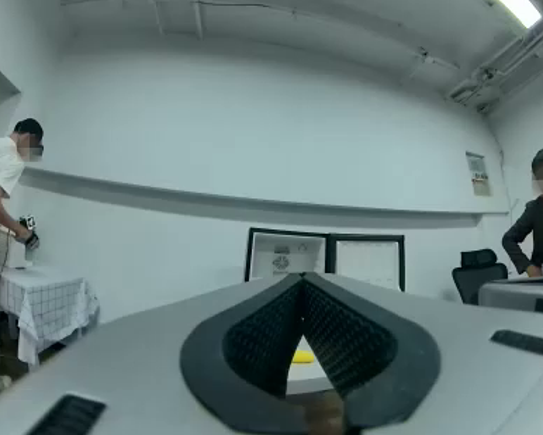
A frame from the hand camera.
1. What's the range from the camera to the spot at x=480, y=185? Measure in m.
The depth is 1.810 metres.
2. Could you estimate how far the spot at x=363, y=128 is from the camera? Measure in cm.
The camera is 167.4 centimetres from the spot at x=363, y=128.
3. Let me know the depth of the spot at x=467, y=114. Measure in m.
The spot at x=467, y=114 sits about 1.958 metres away.
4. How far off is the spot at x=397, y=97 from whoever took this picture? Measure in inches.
I'd estimate 70.5 inches.
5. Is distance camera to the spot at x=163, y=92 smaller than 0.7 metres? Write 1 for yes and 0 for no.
0
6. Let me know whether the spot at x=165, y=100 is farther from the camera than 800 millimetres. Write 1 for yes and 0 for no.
1
